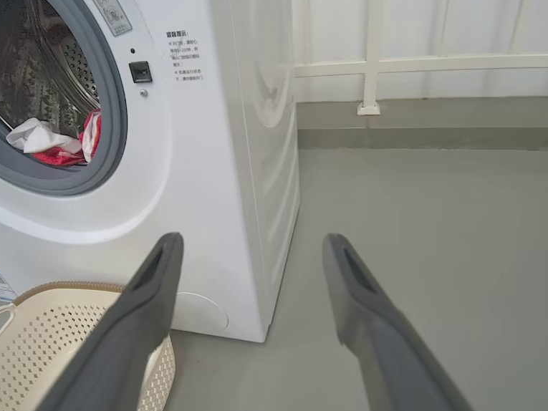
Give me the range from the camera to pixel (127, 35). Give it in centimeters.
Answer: approx. 32.9 cm
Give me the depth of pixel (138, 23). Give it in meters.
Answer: approx. 0.320 m
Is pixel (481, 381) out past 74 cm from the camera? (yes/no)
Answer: no
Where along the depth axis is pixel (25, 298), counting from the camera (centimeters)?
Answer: approx. 53.7 cm
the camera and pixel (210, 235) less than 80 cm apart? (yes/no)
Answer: yes
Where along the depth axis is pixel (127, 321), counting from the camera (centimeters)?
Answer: approx. 6.6 cm
